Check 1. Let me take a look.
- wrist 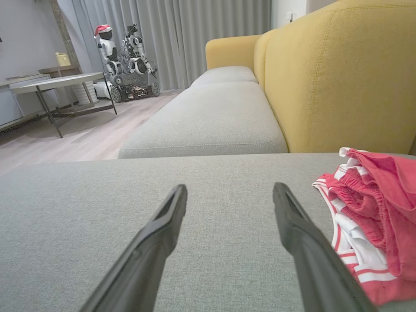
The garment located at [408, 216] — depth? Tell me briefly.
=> It's about 6.5 inches away.
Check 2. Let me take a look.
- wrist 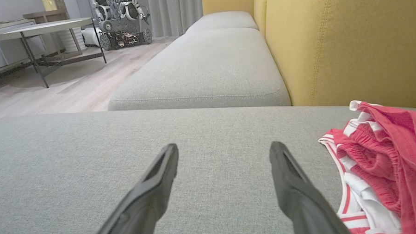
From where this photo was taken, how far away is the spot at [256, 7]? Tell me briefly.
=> Around 79.3 inches.
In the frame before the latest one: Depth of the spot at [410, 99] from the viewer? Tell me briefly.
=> Approximately 18.2 inches.
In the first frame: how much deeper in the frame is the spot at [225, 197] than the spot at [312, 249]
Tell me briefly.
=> Approximately 10.3 inches.
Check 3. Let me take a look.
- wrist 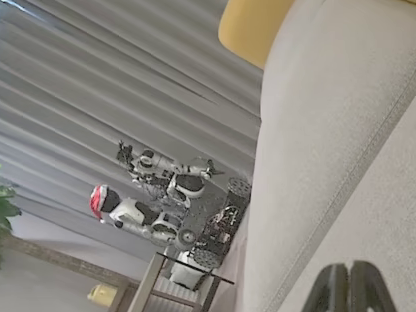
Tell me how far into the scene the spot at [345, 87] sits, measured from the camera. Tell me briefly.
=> 29.0 inches, roughly.
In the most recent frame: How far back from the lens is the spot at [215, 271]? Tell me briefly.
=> It's roughly 139.5 inches from the lens.
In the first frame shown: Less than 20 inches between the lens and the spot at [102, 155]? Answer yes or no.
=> No
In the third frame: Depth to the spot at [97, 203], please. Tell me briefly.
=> 161.2 inches.
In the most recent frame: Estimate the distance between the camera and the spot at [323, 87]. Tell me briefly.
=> Maybe 34.0 inches.
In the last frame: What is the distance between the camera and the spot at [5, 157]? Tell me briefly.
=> It's about 172.1 inches away.
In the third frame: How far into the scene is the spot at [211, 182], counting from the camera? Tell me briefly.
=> Roughly 145.9 inches from the viewpoint.
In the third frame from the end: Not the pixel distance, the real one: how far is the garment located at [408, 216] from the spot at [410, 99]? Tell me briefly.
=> Estimated: 18.1 inches.
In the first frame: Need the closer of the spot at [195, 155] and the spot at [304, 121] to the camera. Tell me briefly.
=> The spot at [304, 121], it seems.
